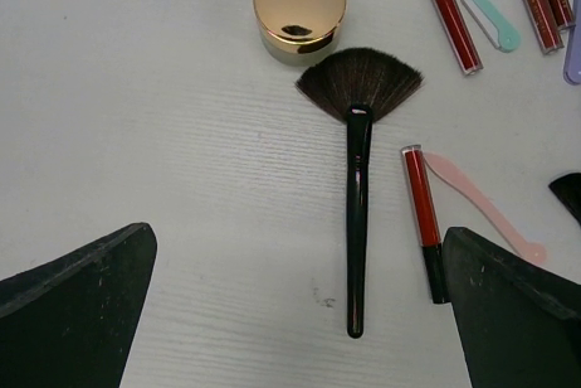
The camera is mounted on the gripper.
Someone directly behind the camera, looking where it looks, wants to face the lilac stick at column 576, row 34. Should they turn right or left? Right
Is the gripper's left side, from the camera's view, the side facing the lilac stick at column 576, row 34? No
